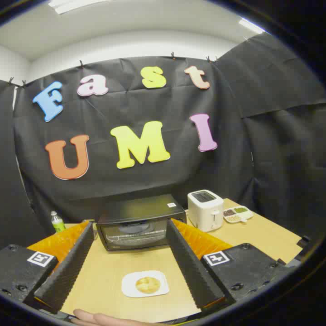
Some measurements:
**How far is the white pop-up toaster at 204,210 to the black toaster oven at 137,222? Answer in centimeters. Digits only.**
28

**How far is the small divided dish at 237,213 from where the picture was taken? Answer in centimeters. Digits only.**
67

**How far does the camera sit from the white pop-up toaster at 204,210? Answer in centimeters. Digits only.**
57

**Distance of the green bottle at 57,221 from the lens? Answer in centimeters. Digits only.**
52

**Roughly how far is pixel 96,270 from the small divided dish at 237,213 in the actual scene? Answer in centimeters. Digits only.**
71

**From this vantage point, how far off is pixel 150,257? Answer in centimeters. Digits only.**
46

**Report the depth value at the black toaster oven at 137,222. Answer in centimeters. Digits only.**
47

